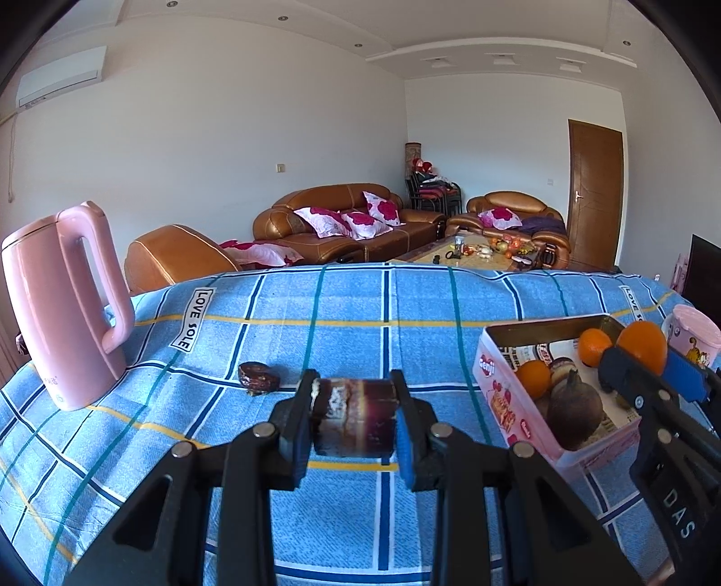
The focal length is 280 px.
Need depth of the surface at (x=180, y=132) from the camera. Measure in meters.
Around 1.534 meters.
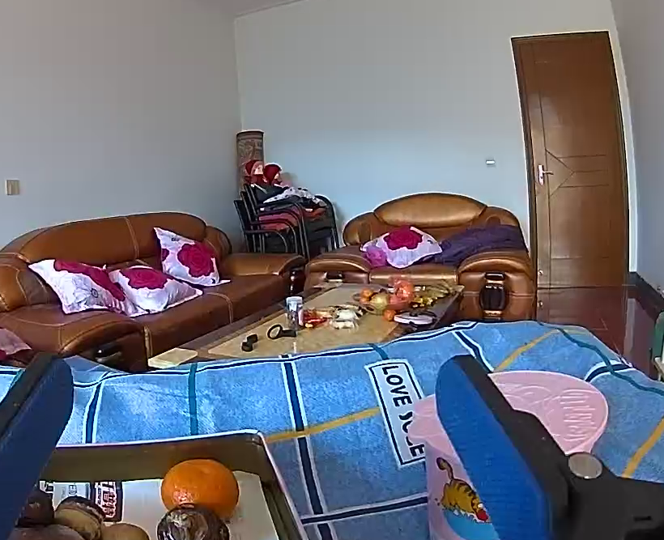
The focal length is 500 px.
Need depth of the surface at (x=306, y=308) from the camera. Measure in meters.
Around 1.970 meters.
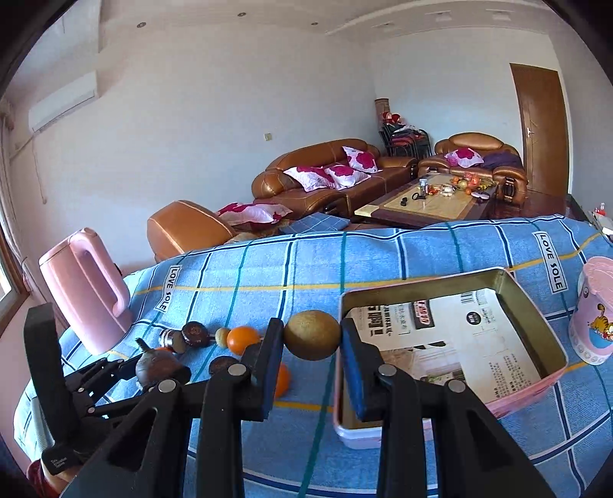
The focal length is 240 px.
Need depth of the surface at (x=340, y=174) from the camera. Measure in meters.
Around 2.332 meters.
